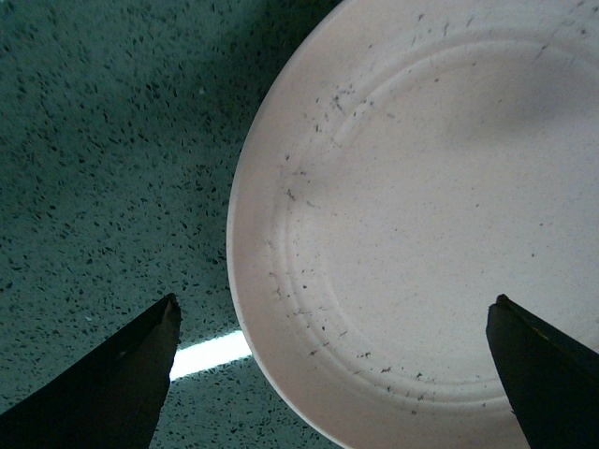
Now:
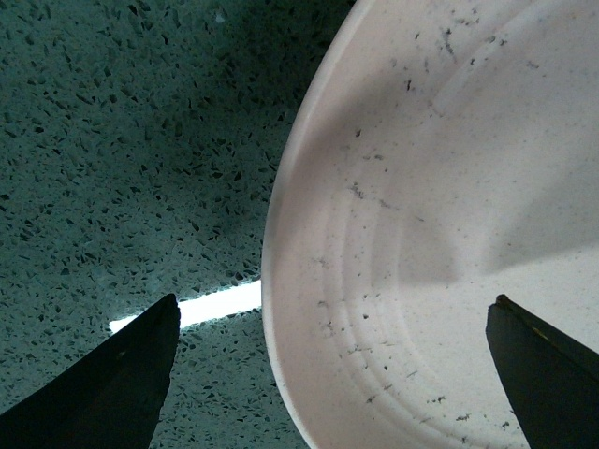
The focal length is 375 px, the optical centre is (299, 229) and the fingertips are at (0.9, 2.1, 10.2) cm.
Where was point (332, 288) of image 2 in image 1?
[278, 264]
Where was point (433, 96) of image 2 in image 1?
[334, 135]
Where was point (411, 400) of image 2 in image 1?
[345, 356]
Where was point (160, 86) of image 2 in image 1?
[163, 132]
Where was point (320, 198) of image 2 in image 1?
[265, 199]
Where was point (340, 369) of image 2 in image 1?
[288, 326]
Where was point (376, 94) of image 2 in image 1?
[296, 133]
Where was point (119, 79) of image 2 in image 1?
[137, 128]
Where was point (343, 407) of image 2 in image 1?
[291, 356]
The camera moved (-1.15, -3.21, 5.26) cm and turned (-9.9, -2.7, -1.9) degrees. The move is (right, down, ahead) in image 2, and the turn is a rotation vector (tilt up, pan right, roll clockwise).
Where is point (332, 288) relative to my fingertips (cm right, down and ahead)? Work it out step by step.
Match in image 1: (278, 264)
Lens distortion: small
Corrected for the turn = (278, 264) rotated by (9.9, 2.7, 1.9) degrees = (296, 199)
Disparity in y = 199 - 288 = -89 px
Pixels from centre = 199 - 229 = -30 px
Depth = (focal length * move down - pixels from centre * move ahead) / disparity = (375 * (-3.21) - (-30) * 5.26) / (-89) = (-1203.75 - (-157.8)) / (-89) = -1045.95 / (-89) = 11.8 cm
Right of the camera = (x - centre x) * depth / focal length = (332 - 299) * 11.8 / 375 = 1.0 cm
Down from the camera = (y - centre y) * depth / focal length = (288 - 229) * 11.8 / 375 = 1.9 cm
Offset = (right, down, depth) - fingertips = (1.0, 1.9, 11.8) - (0.9, 2.1, 10.2) = (0.1, -0.2, 1.6) cm
Between the fingers? maybe
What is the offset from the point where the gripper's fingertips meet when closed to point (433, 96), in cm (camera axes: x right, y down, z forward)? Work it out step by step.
Match in image 1: (334, 135)
Lens distortion: small
Corrected for the turn = (334, 135) rotated by (9.9, 2.7, 1.9) degrees = (359, 63)
Disparity in x = 359 - 433 = -74 px
Pixels from centre = 359 - 299 = 60 px
Depth = (focal length * move right - pixels from centre * move ahead) / disparity = (375 * (-1.15) - 60 * 5.26) / (-74) = (-431.25 - 315.6) / (-74) = -746.85 / (-74) = 10.1 cm
Right of the camera = (x - centre x) * depth / focal length = (433 - 299) * 10.1 / 375 = 3.6 cm
Down from the camera = (y - centre y) * depth / focal length = (96 - 229) * 10.1 / 375 = -3.6 cm
Offset = (right, down, depth) - fingertips = (3.6, -3.6, 10.1) - (0.9, 2.1, 10.2) = (2.7, -5.7, -0.1) cm
Between the fingers? no
